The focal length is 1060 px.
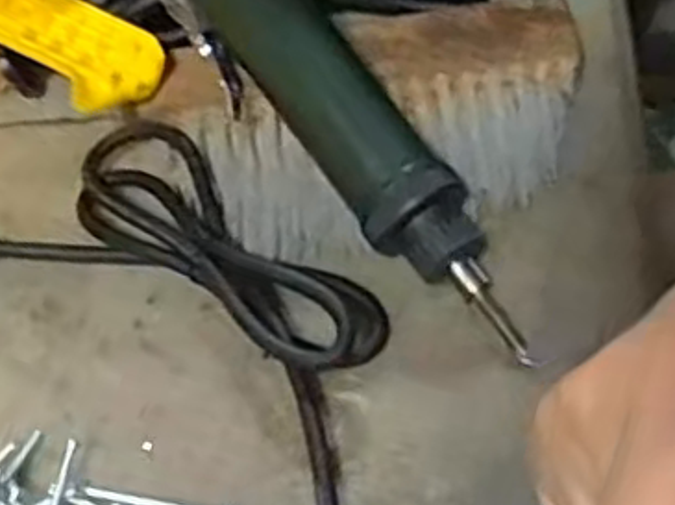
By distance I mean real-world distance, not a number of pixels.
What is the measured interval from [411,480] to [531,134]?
0.163 m

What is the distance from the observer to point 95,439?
399 mm

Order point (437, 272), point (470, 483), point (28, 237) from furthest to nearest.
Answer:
1. point (28, 237)
2. point (437, 272)
3. point (470, 483)

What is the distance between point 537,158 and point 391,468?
15.1 cm

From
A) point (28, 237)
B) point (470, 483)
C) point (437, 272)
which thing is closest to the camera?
point (470, 483)

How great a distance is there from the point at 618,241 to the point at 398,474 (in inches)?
5.35

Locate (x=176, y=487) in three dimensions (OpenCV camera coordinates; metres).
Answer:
(-0.057, 0.084, 0.382)

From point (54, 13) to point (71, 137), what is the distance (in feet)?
0.181

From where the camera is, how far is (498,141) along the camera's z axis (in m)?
0.447

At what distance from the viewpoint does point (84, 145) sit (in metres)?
0.494

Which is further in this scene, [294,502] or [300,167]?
[300,167]

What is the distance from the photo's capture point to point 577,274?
415mm

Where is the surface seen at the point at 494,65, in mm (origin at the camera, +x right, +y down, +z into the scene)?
(69, -82, 466)

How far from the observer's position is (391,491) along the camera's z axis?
37.2cm

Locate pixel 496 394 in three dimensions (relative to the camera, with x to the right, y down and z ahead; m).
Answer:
(0.059, 0.052, 0.387)

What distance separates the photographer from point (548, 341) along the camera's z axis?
39.6cm

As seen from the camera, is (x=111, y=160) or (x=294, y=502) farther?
(x=111, y=160)

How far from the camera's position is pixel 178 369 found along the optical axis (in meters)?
0.416

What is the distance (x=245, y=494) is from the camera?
37.7 cm

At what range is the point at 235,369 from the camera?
411 millimetres

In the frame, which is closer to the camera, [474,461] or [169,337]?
[474,461]

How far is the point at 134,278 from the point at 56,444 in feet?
0.251

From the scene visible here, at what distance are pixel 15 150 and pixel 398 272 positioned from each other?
19.6 cm
